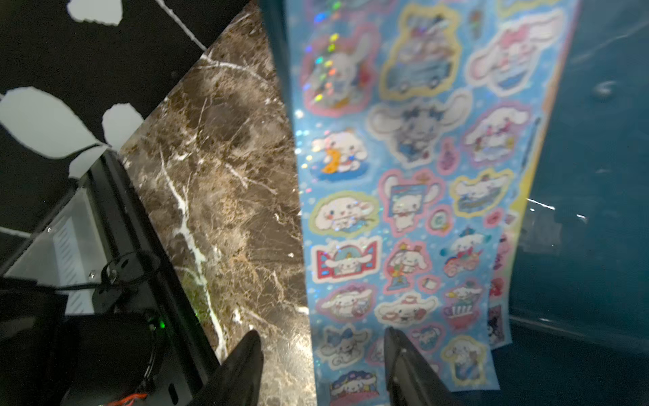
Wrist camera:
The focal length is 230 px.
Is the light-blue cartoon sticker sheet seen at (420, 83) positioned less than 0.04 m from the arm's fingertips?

nope

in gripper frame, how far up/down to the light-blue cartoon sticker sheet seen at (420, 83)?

up 0.089 m

